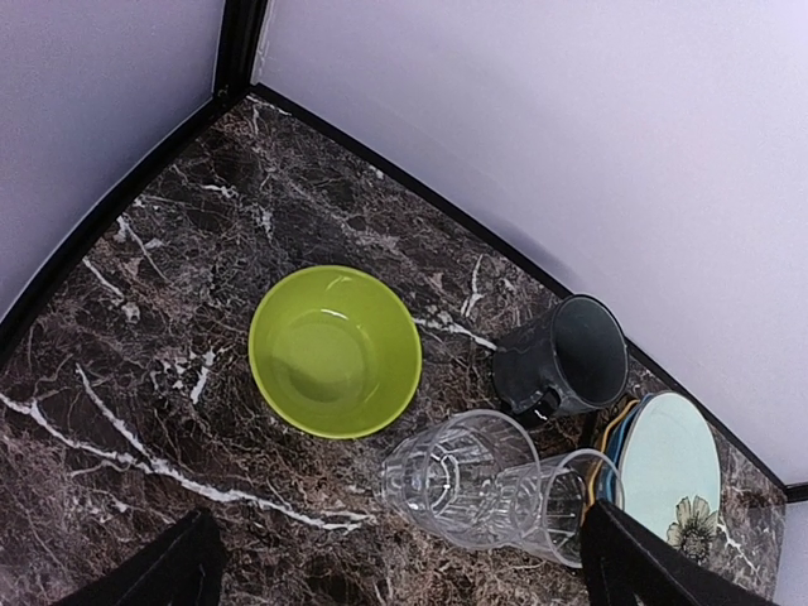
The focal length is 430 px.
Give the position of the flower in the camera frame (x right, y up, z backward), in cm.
[31.2, -23.2, -33.0]
